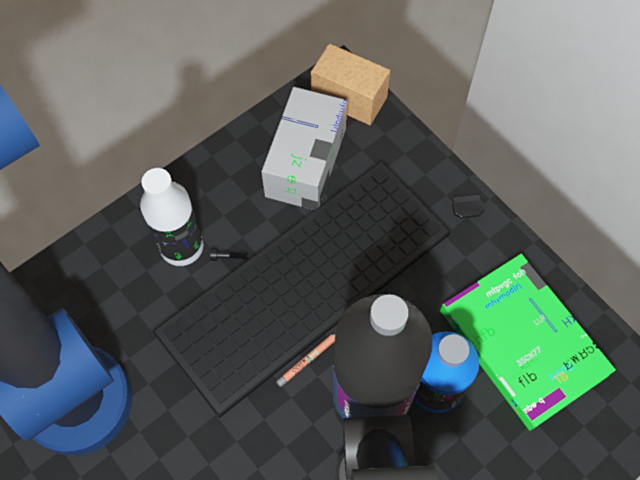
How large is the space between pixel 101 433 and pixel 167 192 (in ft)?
0.898

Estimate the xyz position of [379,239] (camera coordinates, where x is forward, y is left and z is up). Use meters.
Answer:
(1.032, -0.073, 0.001)

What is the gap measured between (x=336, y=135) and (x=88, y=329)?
1.251 ft

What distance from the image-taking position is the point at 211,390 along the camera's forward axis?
95.7cm

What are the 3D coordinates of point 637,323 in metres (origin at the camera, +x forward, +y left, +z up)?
(1.696, -0.641, -0.169)

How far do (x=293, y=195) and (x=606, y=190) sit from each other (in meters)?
0.712

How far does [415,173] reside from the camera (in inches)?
42.70

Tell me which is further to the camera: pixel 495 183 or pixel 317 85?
pixel 495 183

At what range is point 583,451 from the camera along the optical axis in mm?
941

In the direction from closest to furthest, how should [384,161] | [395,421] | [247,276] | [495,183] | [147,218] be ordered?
[395,421] → [147,218] → [247,276] → [384,161] → [495,183]

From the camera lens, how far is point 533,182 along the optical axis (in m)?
1.690

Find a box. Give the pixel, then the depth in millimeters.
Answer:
(351,82), 1065 millimeters

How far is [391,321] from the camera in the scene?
26.68 inches

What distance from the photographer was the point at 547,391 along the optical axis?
0.944 meters

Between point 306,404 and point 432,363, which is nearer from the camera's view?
point 432,363

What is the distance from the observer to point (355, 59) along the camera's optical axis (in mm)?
1080

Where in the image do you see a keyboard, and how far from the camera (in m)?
(299,287), 1.004 m

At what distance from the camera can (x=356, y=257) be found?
102.2 cm

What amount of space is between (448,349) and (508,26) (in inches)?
31.15
